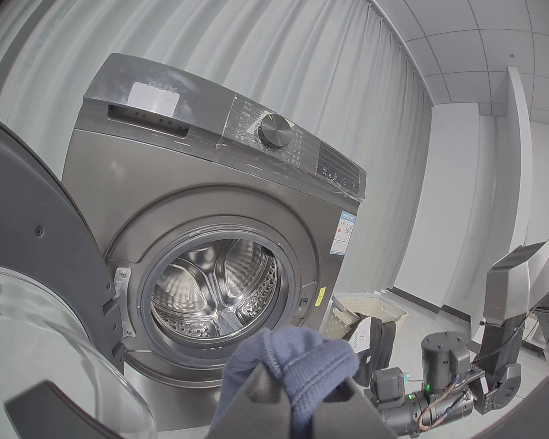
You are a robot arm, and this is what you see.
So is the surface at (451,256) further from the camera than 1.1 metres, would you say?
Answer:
yes
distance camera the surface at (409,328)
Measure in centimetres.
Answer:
Looks like 117.0 centimetres.
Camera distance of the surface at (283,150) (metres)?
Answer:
It's 0.319 metres away.
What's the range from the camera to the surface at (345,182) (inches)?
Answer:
The surface at (345,182) sits about 16.2 inches away.
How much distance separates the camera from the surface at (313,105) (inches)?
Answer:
It's roughly 39.5 inches from the lens.
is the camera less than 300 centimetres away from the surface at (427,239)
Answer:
yes
